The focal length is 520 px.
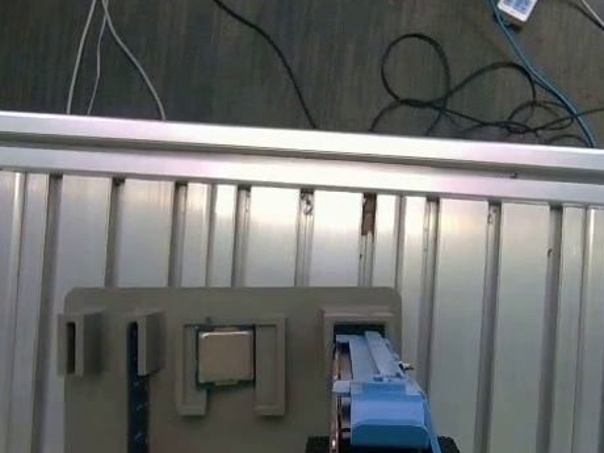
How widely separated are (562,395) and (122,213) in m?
0.304

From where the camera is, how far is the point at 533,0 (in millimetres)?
1174

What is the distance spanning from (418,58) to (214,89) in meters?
0.472

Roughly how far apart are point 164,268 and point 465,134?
0.996 metres

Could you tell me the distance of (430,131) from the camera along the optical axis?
1.191 meters

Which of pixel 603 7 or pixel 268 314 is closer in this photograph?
pixel 268 314

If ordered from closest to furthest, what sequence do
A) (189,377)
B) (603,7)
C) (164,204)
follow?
(189,377)
(164,204)
(603,7)

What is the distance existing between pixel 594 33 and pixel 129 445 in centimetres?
131.6

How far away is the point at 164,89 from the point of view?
123.6 centimetres

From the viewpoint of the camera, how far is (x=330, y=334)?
0.285 metres

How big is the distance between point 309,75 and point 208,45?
0.242 metres

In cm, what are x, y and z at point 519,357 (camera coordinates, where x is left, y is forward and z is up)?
(-13.9, 31.8, -8.4)

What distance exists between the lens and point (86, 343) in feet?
1.006

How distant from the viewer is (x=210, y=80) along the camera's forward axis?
4.037 feet

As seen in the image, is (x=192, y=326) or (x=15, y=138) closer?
(x=192, y=326)

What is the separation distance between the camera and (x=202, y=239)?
13.24 inches

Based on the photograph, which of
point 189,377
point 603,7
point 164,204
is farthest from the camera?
point 603,7

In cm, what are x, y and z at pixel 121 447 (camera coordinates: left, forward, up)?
(11.0, 31.8, -13.5)

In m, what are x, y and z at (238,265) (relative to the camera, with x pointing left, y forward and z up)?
(0.040, 0.335, -0.025)

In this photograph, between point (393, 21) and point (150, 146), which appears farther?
point (393, 21)

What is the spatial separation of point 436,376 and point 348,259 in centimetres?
9.3

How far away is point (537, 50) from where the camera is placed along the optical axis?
119.0 centimetres

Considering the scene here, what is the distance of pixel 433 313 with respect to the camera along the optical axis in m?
0.323
